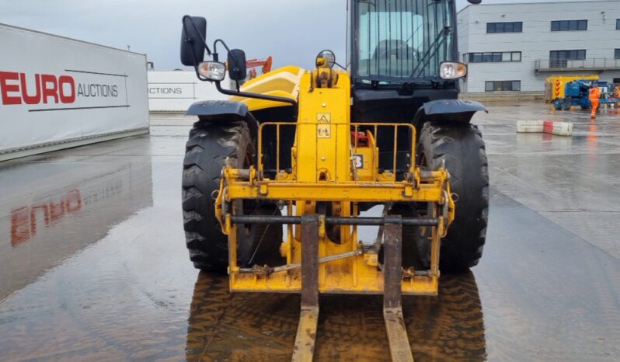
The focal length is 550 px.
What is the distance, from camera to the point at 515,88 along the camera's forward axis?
53.4 meters

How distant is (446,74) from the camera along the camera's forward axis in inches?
194

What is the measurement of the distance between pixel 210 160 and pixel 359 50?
2.13 metres

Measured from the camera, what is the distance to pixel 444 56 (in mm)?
5625

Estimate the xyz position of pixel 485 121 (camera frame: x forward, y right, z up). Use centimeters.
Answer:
(2603, 826, 280)

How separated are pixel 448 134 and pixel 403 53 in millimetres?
1469

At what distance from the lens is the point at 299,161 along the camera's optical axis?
3977 mm

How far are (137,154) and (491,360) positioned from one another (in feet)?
40.7

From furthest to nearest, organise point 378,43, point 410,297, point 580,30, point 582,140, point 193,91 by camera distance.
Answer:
point 580,30
point 193,91
point 582,140
point 378,43
point 410,297

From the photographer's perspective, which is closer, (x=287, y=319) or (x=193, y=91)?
(x=287, y=319)

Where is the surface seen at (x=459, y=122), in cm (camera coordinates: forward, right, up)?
(457, 124, 49)

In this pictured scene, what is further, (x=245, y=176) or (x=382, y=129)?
(x=382, y=129)

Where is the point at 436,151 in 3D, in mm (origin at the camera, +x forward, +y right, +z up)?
(4375, 1000, 231)

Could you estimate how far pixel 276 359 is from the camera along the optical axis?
3.36 m

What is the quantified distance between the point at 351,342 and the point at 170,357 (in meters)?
1.14

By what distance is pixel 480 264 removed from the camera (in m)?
5.15

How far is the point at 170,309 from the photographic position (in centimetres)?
414

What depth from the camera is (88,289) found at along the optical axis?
4574 mm

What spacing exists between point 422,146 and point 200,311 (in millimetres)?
2293

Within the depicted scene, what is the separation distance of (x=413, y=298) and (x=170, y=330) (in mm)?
1841

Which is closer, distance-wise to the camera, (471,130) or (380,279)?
(380,279)

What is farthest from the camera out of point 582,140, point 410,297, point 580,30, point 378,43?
point 580,30

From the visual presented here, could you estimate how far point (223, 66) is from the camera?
435 centimetres
